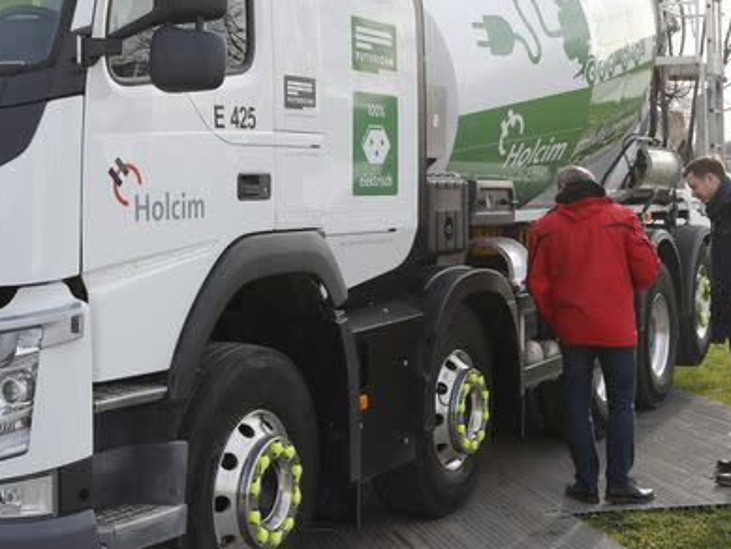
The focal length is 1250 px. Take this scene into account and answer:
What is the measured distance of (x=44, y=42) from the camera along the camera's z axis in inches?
149

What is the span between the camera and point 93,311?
3.91m

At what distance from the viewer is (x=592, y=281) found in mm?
6546

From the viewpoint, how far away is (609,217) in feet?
21.4

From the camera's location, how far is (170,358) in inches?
168

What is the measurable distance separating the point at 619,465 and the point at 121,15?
394 centimetres

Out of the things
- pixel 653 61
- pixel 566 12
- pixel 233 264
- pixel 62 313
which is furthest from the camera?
pixel 653 61

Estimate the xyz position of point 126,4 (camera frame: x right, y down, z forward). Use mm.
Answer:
(-778, -884, 4005)

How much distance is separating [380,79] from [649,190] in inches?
168

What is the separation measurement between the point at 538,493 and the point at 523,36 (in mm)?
2595

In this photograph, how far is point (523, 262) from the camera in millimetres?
7261

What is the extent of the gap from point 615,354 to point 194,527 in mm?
2988

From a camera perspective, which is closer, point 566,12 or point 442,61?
point 442,61

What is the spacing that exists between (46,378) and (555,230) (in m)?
3.47

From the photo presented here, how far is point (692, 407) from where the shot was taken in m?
9.55

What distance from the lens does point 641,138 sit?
31.2 feet

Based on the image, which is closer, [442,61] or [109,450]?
[109,450]

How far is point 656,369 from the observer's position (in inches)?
367

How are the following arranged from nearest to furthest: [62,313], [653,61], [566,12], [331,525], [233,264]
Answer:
[62,313] → [233,264] → [331,525] → [566,12] → [653,61]

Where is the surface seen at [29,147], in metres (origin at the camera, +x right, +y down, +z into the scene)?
(-1.01, -0.38, 3.66)

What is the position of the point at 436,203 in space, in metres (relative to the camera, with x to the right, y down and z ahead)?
(0.35, -0.35, 6.27)

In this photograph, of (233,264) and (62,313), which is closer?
(62,313)

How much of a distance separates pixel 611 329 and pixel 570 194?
0.72m
